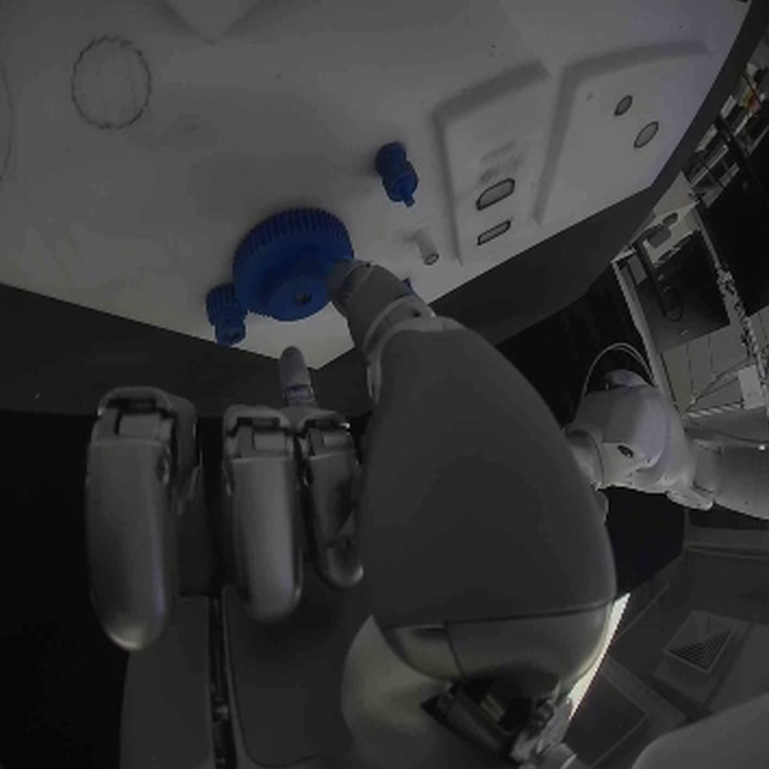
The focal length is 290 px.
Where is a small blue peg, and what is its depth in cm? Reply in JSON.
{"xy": [394, 174], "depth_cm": 10.3}
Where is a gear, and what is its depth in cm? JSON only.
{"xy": [292, 259], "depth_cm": 12.0}
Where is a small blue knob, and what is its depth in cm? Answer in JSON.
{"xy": [227, 313], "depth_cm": 13.3}
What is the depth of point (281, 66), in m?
0.063
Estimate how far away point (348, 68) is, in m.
0.071
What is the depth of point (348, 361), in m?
0.319
